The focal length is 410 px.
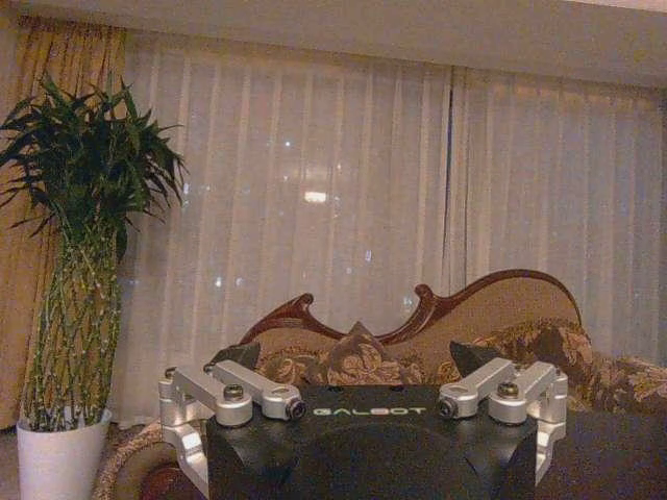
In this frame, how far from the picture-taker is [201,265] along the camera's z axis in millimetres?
2506

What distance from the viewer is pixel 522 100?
108.78 inches

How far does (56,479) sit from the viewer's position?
62.71 inches

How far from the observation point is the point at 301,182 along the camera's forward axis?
256.5cm

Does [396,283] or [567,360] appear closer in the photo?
[567,360]

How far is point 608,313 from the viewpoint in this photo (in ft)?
8.947

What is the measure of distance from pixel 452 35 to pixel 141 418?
2796 millimetres

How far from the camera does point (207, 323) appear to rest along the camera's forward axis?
2498 millimetres

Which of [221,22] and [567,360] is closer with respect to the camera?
[567,360]

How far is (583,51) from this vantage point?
224.5 centimetres

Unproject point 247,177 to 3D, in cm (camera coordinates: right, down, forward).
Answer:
(-54.1, -48.4, 254.2)

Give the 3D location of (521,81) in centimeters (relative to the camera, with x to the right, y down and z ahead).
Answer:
(126.7, -118.3, 277.2)

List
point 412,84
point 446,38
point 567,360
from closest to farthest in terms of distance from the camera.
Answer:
point 567,360 → point 446,38 → point 412,84

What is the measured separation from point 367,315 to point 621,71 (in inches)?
83.38

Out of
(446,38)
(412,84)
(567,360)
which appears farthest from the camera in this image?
(412,84)

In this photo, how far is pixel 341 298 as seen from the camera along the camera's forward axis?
8.435 feet

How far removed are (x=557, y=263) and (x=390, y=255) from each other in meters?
1.136

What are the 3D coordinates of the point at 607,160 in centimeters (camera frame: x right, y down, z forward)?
(185.9, -64.9, 278.6)

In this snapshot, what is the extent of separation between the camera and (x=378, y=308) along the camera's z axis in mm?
2593

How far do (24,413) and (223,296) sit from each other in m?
1.101

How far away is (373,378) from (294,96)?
1835 mm

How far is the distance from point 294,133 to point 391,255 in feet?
3.209

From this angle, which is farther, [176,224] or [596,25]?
[176,224]
